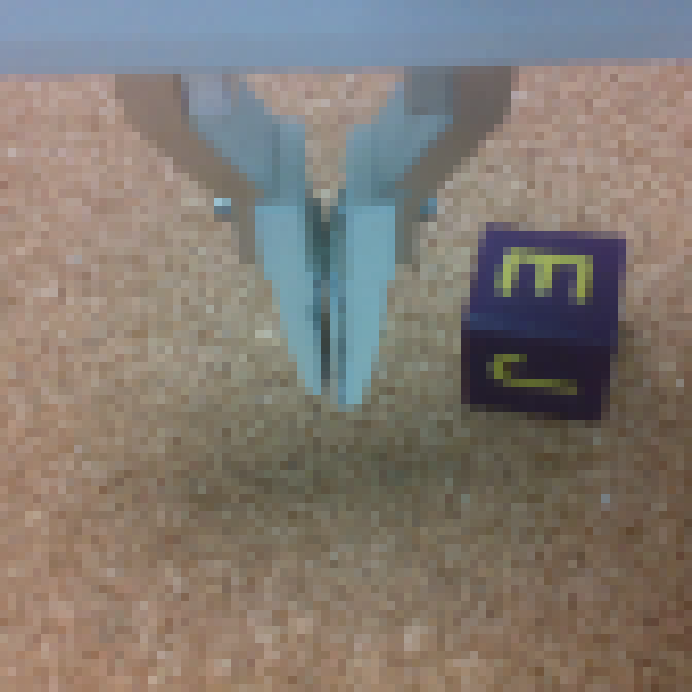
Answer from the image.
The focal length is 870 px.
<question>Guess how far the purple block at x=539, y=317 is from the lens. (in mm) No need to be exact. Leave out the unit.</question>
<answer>203</answer>
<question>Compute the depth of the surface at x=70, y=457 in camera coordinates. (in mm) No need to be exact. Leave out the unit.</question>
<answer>233</answer>
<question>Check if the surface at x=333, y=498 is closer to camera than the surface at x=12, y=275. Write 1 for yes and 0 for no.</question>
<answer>1</answer>
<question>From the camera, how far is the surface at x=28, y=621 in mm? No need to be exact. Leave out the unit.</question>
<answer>209</answer>
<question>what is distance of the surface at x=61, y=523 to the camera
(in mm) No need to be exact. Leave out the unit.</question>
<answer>222</answer>
